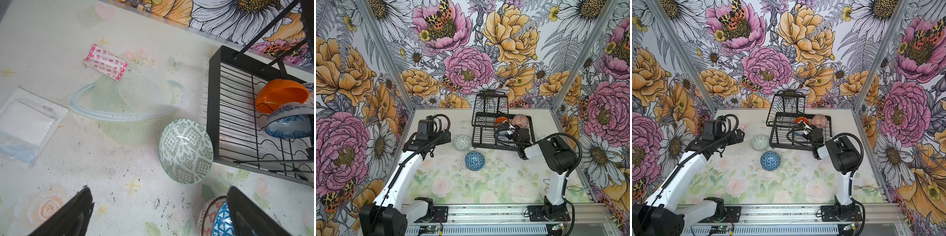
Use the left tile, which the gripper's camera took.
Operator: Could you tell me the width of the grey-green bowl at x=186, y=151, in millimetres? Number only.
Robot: 117
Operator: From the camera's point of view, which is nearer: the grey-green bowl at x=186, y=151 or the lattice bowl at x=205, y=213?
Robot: lattice bowl
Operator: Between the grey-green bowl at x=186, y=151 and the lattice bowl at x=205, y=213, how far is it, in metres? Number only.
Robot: 0.119
